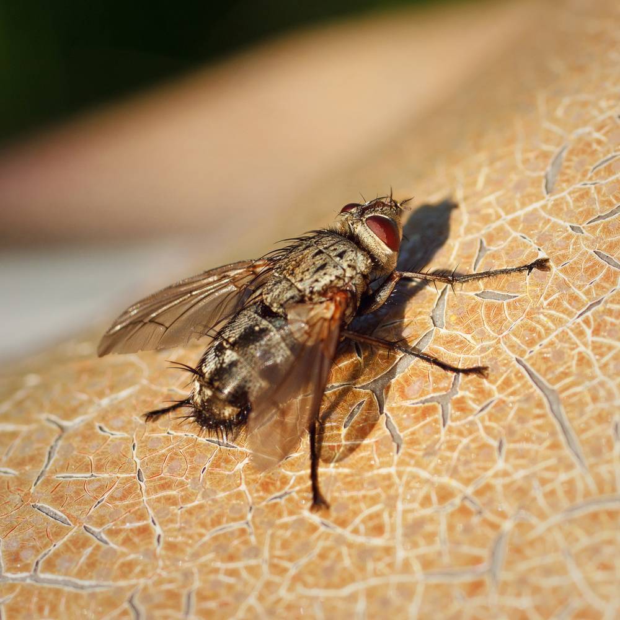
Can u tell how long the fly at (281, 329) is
0.014m

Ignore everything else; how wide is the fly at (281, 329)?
0.009m

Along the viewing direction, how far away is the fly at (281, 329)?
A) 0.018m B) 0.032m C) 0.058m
B)

